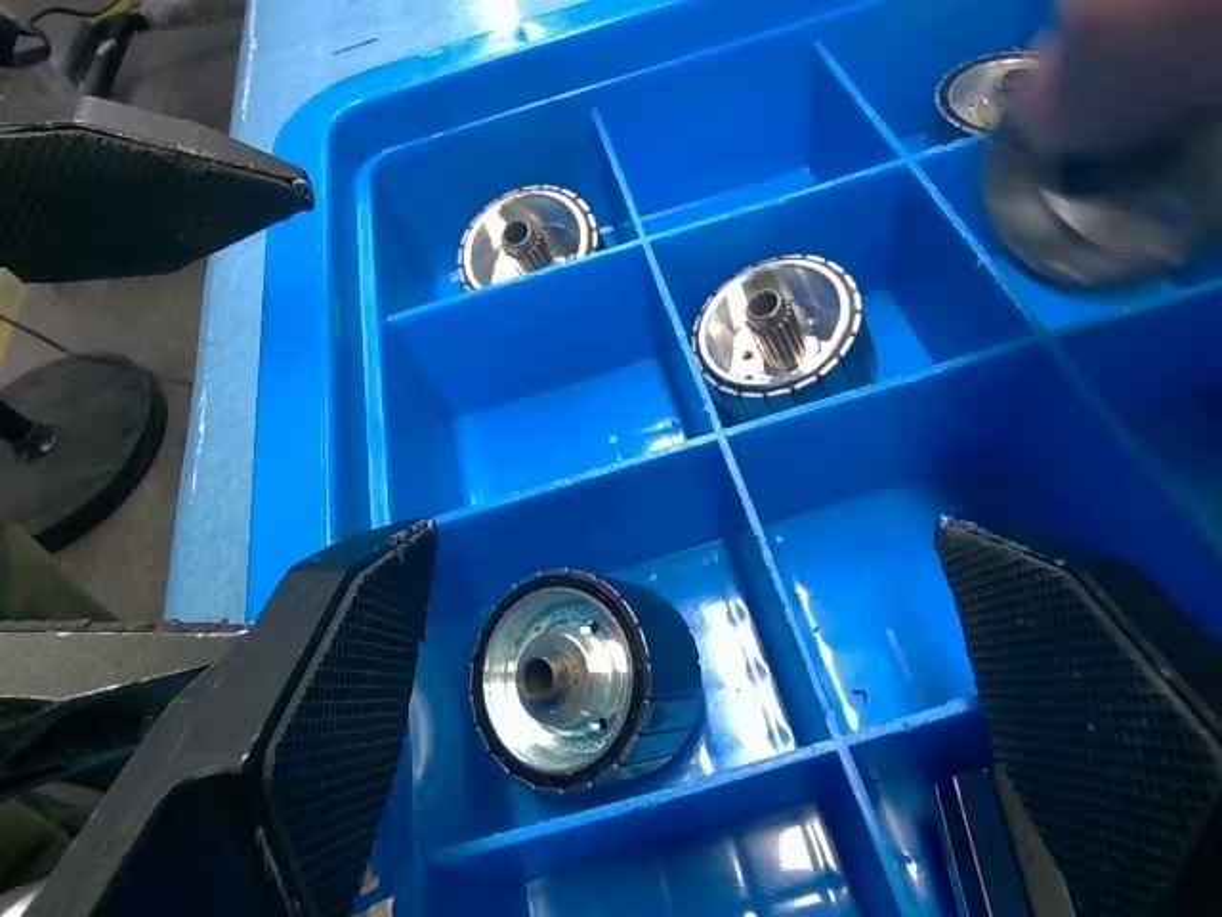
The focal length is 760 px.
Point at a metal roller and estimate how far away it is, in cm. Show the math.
Location: (587, 696)
Endpoints: (473, 695), (697, 658)
Size in the image = sqrt((697 - 473)^2 + (695 - 658)^2) = 227 px
Actual size: about 3.8 cm
Distance from the camera = focal length * actual size / size in the image = 760 * 3.8 / 227 = 12.7 cm
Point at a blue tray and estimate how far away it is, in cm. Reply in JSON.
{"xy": [537, 411], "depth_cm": 17.7}
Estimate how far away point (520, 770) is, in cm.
11.7
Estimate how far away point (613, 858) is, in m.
0.117
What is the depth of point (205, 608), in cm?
16.9
